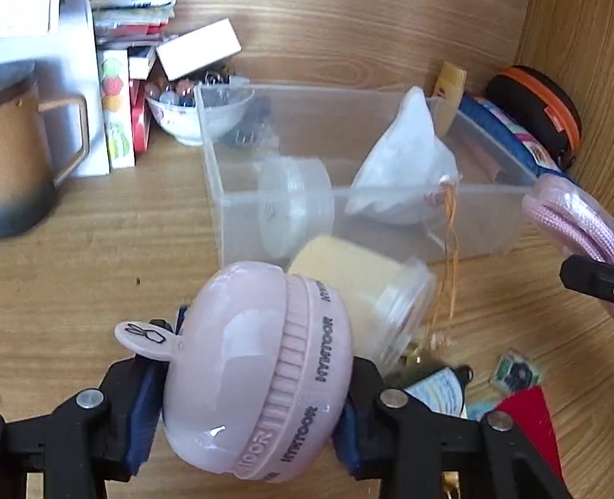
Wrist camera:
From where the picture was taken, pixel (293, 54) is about 381 millimeters away.
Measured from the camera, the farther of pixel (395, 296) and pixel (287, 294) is pixel (395, 296).
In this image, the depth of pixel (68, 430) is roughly 58 millimeters.
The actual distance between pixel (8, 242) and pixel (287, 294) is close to 246 millimeters.
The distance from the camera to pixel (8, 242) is 208 millimeters.
